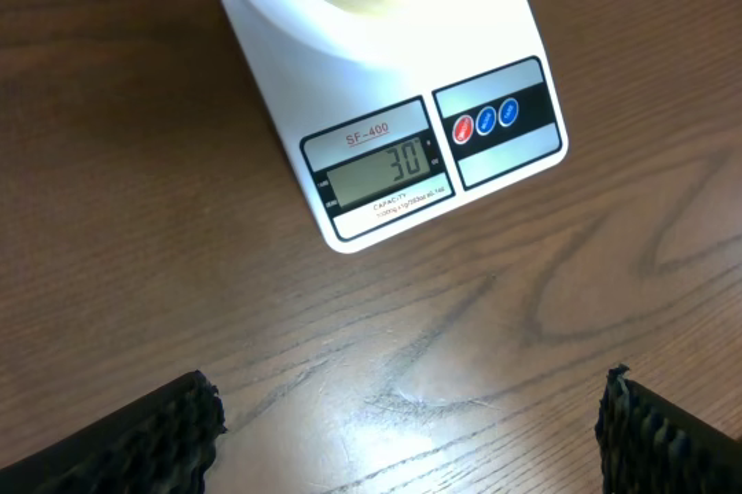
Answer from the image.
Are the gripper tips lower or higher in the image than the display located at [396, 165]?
lower
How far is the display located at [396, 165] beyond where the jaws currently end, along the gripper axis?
15.4 centimeters
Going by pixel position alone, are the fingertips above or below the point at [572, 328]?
below
